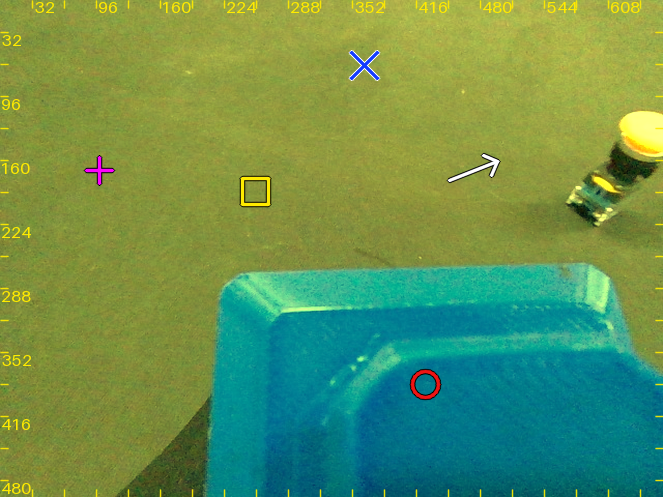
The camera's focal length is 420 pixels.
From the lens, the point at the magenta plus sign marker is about 346 mm away.
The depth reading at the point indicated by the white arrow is 383 mm.
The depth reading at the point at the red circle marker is 56 mm.
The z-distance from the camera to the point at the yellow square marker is 341 mm.
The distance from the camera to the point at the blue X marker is 481 mm.
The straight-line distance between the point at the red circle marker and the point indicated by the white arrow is 369 mm.
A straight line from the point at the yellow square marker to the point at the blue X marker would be 239 mm long.
